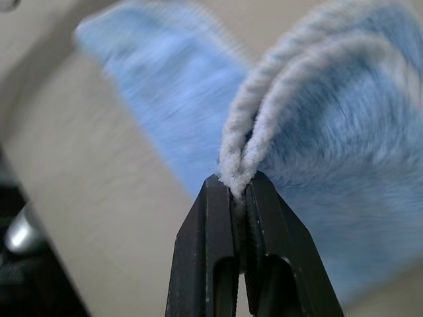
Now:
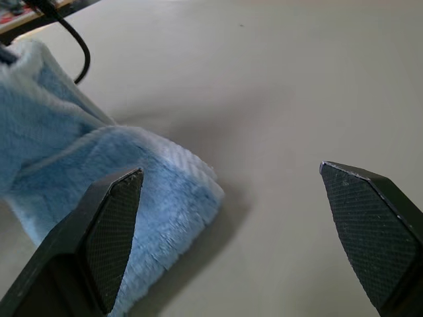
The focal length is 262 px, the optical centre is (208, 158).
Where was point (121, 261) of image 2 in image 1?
on the gripper
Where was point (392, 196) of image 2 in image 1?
on the gripper
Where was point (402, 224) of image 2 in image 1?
on the gripper
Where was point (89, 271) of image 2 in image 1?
on the gripper
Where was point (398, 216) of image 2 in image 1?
on the gripper
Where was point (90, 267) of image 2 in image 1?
on the gripper
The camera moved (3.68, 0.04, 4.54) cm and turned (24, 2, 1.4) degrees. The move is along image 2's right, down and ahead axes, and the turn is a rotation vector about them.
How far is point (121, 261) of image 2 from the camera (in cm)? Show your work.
Same point in image 1: it moves with the camera, so can't triangulate
Estimated depth ≈ 7.8 cm
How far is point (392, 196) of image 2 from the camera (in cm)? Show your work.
Same point in image 1: it moves with the camera, so can't triangulate
Estimated depth ≈ 6.8 cm
